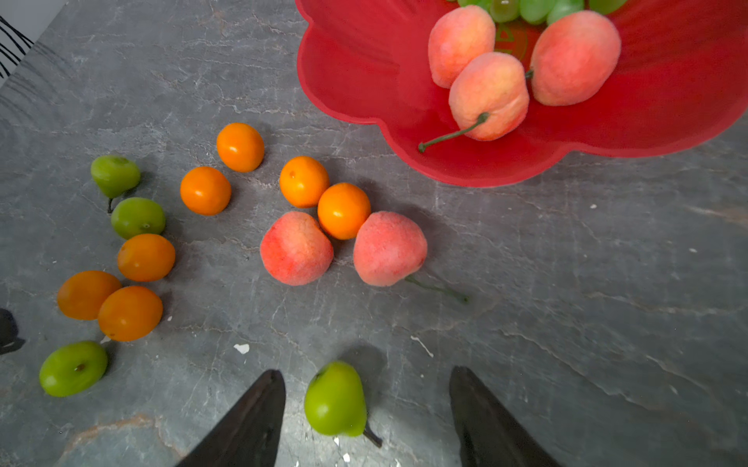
[request] Distance, please: fingertips to the red bowl at (674, 94).
[reply] 17.7 cm
[request] The peach at (294, 247) closer than 20 cm to the fingertips?
[reply] Yes
